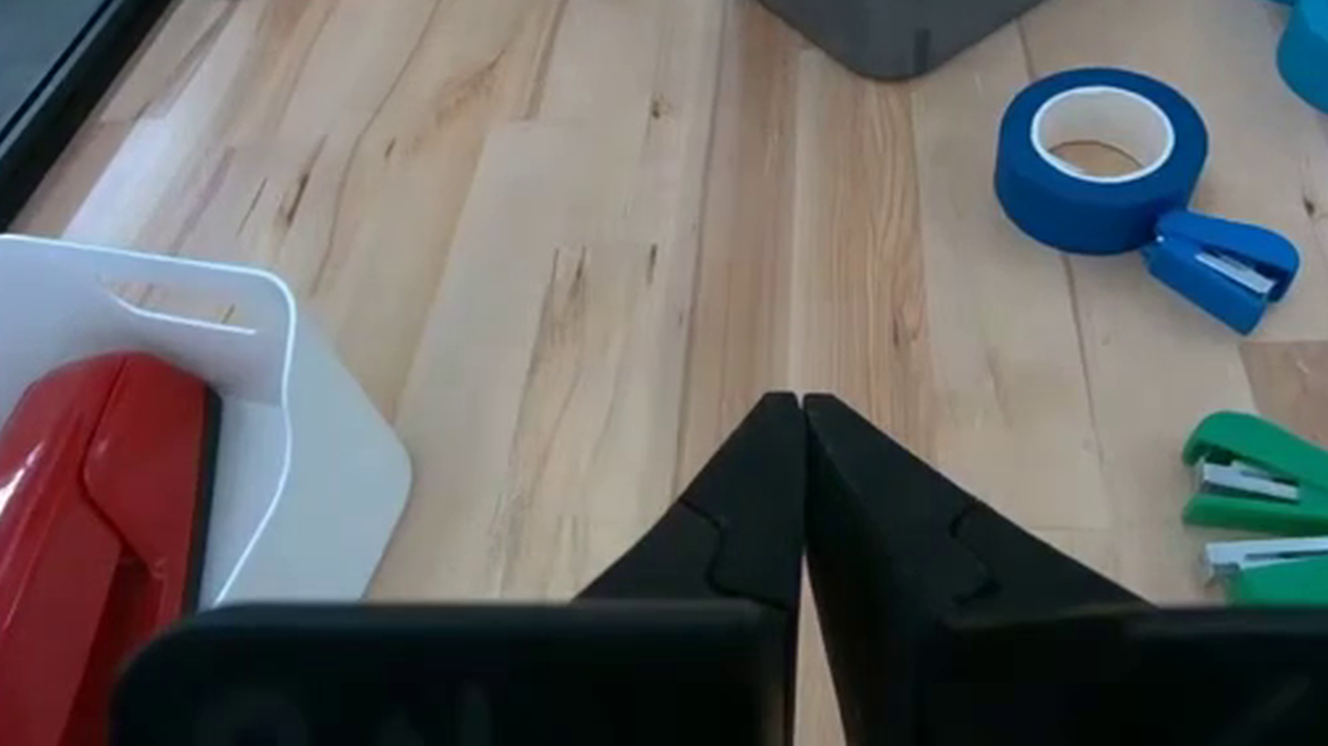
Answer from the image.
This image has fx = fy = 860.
- camera to the tape roll at column 1084, row 214 distance pls
a: 12.5 centimeters b: 2.8 centimeters c: 26.1 centimeters d: 5.9 centimeters
- c
- Would the tape roll at column 1084, row 214 make it through a 2.7 centimeters-wide passage?
a: No b: Yes
- a
